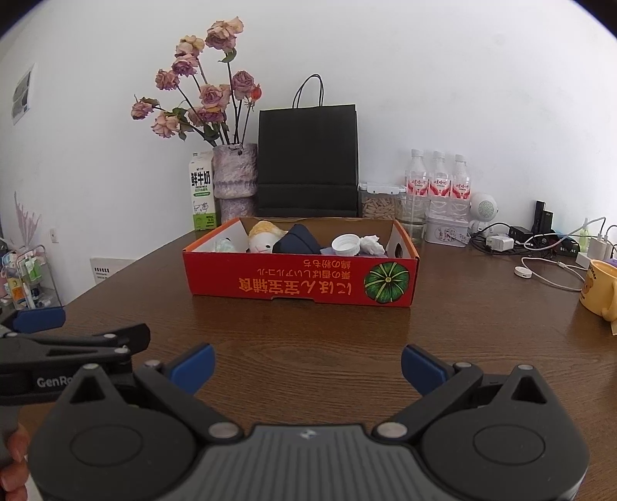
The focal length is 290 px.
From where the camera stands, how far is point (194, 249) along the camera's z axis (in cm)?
40.9

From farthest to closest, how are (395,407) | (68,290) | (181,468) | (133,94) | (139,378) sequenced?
(68,290) > (133,94) > (395,407) > (139,378) > (181,468)

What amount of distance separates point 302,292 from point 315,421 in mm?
199

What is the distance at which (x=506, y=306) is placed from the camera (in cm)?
36.3

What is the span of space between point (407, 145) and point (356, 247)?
471 millimetres

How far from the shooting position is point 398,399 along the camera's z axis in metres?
0.229

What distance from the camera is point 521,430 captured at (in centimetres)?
4.5

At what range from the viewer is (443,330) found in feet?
1.054

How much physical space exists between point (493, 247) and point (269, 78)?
30.23 inches

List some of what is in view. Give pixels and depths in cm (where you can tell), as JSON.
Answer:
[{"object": "dark blue pouch", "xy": [297, 241], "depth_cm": 42.8}, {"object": "yellow mug", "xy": [600, 285]}, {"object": "plush sheep", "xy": [264, 237], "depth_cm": 45.3}, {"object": "crumpled white tissue", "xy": [371, 243], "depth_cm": 40.8}, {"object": "red cardboard box", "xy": [301, 281], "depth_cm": 37.8}, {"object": "white cap", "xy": [346, 245], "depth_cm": 41.3}]

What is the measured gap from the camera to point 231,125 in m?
0.710

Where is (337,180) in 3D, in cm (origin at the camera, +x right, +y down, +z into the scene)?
(6.7, -23.6, 66.2)

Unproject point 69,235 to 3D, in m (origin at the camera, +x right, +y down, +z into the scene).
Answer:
(-1.250, -0.226, 1.097)

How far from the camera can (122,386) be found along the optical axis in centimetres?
7.0

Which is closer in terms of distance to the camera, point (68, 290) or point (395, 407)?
point (395, 407)

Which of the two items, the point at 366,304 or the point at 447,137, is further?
the point at 447,137

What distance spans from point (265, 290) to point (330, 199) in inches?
14.82

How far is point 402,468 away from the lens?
43mm
